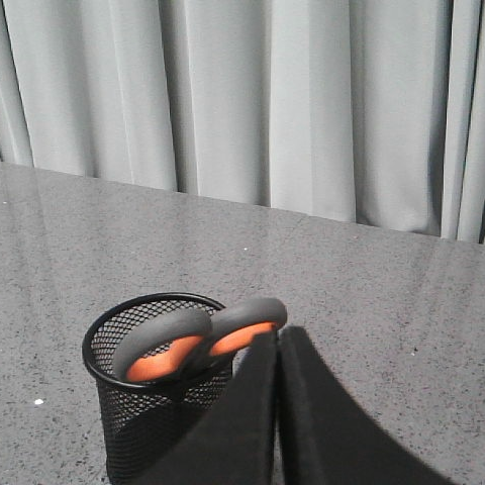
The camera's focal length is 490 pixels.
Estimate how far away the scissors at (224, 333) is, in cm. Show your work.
Actual size ≈ 7.5 cm
Endpoints: (112, 359), (286, 319)
Size in pixels = sqrt((286 - 112)^2 + (359 - 319)^2) = 179 px
Distance = focal length * actual size / size in pixels = 490 * 7.5 / 179 = 20.5 cm
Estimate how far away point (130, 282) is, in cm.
52.9
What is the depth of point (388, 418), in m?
0.37
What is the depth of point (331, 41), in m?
0.62
